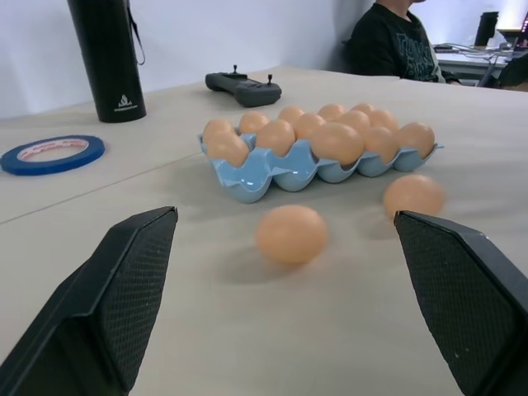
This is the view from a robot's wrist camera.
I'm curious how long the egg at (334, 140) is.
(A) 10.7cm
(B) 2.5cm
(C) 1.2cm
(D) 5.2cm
(D)

